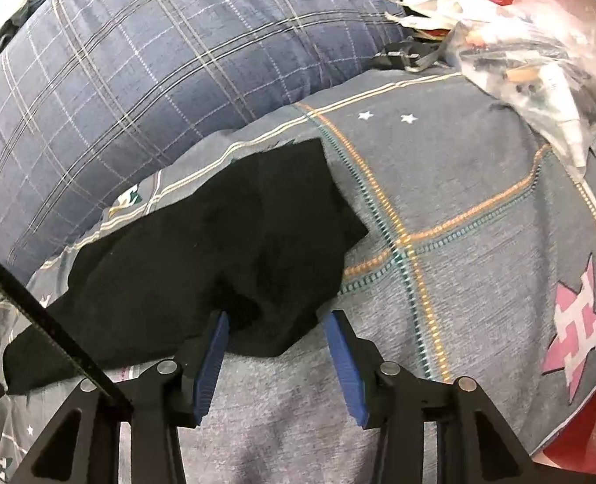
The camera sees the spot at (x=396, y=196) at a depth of 0.194 m.
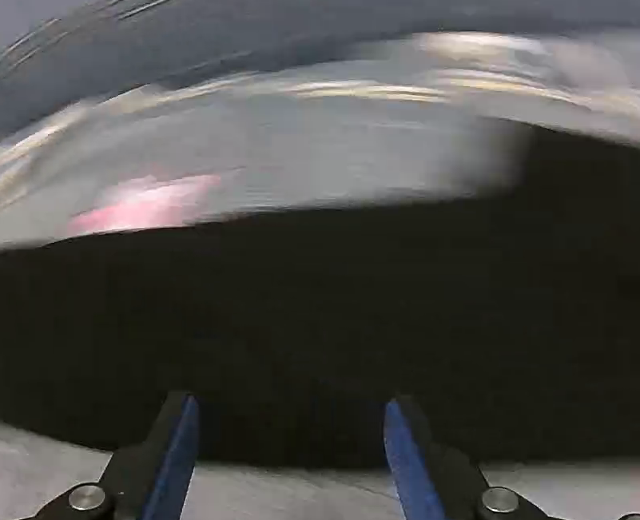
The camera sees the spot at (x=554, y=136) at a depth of 0.227 m.
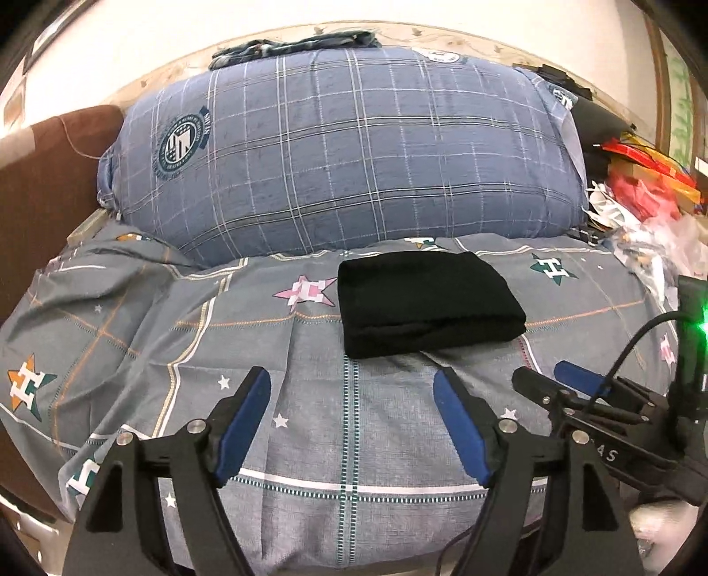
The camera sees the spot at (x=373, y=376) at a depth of 0.279 m.
